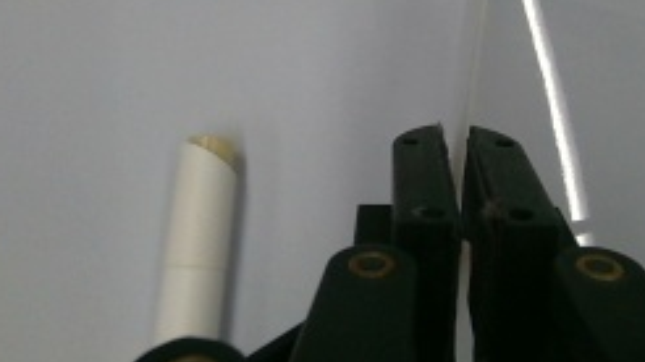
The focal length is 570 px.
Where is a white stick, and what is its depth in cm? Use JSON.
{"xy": [197, 247], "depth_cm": 12.2}
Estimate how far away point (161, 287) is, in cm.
12.2
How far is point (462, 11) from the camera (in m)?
0.153
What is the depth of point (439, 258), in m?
0.072
